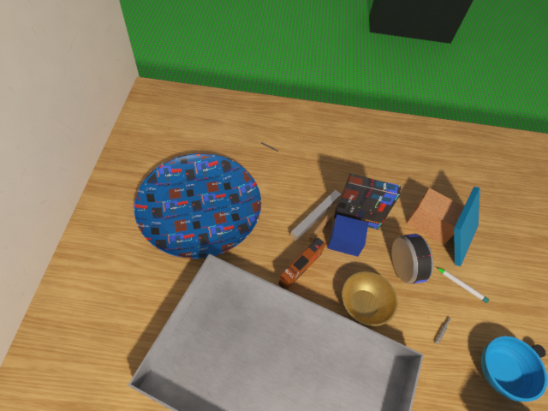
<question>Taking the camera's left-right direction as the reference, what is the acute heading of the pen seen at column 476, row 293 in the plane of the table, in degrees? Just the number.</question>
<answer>38</answer>
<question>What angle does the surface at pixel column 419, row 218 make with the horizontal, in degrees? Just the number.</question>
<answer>90</answer>
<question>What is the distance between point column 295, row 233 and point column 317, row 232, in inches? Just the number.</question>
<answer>1.6</answer>
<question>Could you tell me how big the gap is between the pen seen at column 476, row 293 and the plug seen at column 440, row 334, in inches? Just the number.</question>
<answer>2.6</answer>
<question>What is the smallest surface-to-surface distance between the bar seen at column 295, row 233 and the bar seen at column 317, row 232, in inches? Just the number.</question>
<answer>0.4</answer>
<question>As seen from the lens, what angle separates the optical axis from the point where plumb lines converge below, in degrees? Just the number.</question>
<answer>33</answer>
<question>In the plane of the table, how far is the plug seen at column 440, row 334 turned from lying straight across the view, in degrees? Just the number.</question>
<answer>51</answer>
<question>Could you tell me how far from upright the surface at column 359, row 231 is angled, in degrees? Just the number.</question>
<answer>90</answer>
